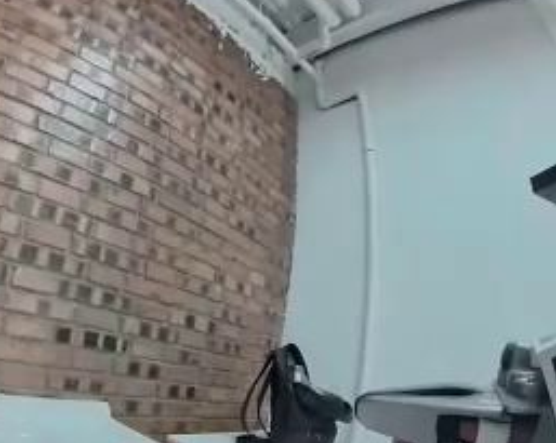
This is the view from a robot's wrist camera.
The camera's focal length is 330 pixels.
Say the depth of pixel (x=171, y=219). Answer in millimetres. About 1065 millimetres.
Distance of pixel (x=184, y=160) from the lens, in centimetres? About 118.3 centimetres.
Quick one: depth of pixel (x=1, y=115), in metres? About 0.663 metres.
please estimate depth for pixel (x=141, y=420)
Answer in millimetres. About 788 millimetres.
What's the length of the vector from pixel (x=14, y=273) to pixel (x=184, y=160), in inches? About 28.4 inches.
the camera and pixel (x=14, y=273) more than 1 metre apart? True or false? False.
